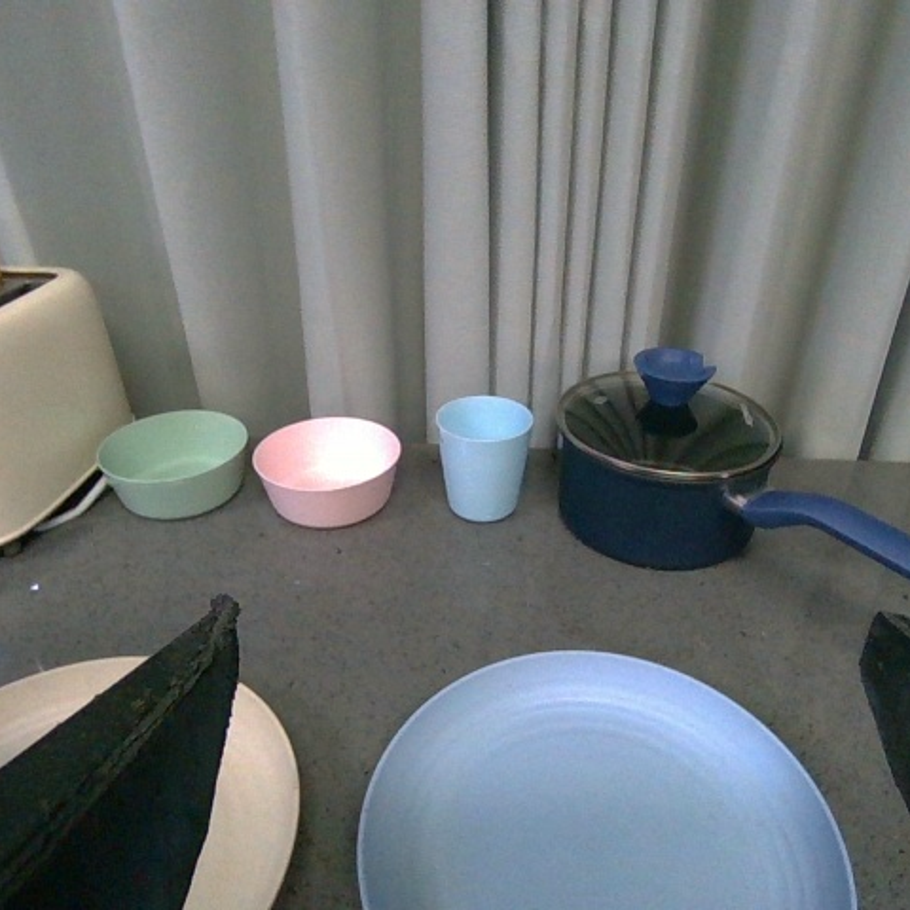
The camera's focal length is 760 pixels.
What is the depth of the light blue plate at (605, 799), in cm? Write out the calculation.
True size ≈ 21.8 cm
Opposite edges: (372, 780), (812, 780)
Size in pixels = 812 - 372 = 440 px
Depth = focal length · true size / size in pixels = 760 · 21.8 / 440 = 37.7 cm
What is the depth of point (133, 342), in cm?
69.8
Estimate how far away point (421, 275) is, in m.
0.652
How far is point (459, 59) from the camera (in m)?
0.527
